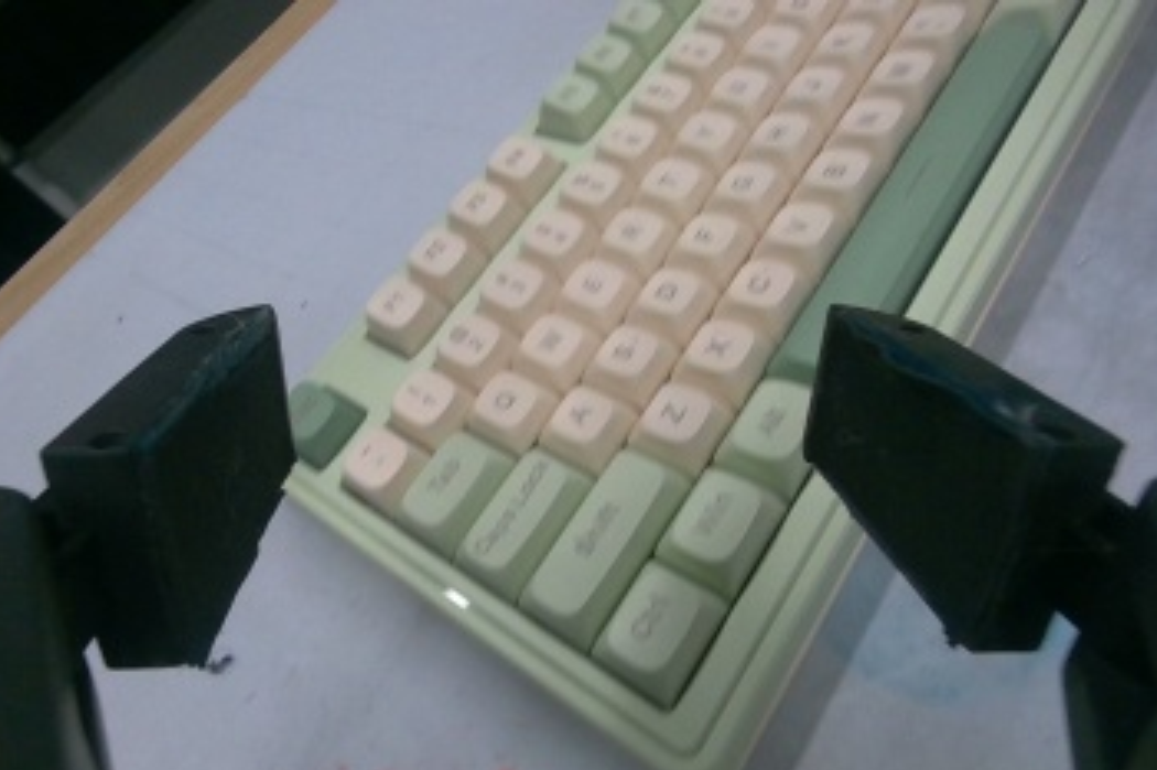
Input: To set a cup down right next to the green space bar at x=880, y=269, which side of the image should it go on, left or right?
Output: right
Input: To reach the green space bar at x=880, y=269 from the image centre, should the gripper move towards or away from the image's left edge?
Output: away from
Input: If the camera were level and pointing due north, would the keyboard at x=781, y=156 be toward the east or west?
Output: east
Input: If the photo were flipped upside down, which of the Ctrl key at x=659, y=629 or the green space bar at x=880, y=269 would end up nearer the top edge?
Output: the Ctrl key
